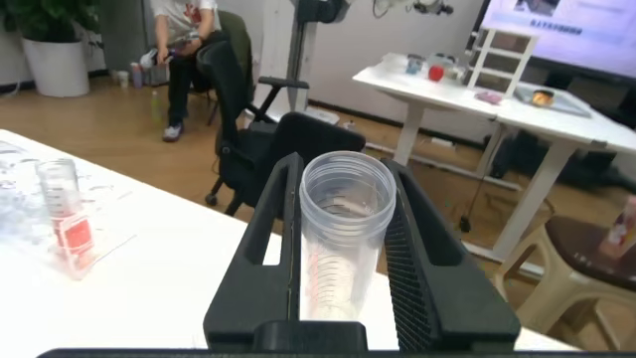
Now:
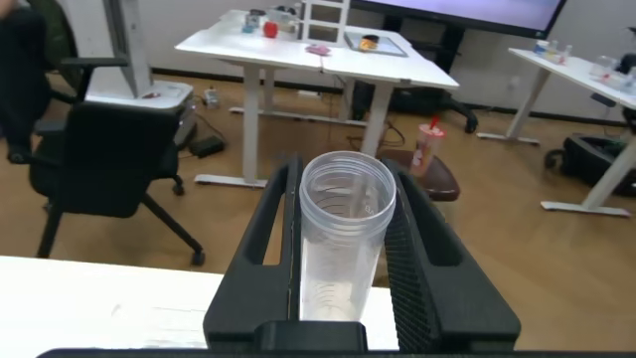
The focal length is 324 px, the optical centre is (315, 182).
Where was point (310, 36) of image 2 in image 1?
[477, 84]
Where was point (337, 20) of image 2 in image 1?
[513, 71]
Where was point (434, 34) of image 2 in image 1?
[612, 99]
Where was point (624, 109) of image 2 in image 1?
out of view
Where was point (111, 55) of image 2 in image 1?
[284, 80]
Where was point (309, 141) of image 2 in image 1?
[442, 190]
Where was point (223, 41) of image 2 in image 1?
[391, 78]
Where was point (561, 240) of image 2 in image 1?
out of view
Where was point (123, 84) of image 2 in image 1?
[286, 106]
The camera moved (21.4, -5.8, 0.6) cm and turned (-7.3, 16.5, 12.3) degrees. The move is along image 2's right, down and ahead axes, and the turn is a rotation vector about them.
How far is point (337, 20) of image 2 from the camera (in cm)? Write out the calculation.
Match in image 1: (513, 71)
Lens distortion: small
Without the rotation = (513, 71) rotated by (7.3, -16.5, -12.3) degrees = (380, 10)
Parallax in x = 380 - 337 = 43 px
Pixels from centre = 380 - 315 = 65 px
Depth = (focal length × move right - pixels from centre × move ahead) / parallax = (324 × 21.4 - 65 × 0.6) / 43 = (6933.6 - 39) / 43 = 6894.6 / 43 = 160.3 cm
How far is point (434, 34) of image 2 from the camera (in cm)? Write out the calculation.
Match in image 1: (612, 99)
Lens distortion: small
Without the rotation = (612, 99) rotated by (7.3, -16.5, -12.3) degrees = (459, 28)
Parallax in x = 459 - 434 = 25 px
Pixels from centre = 459 - 315 = 144 px
Depth = (focal length × move right - pixels from centre × move ahead) / parallax = (324 × 21.4 - 144 × 0.6) / 25 = (6933.6 - 86.4) / 25 = 6847.2 / 25 = 273.9 cm
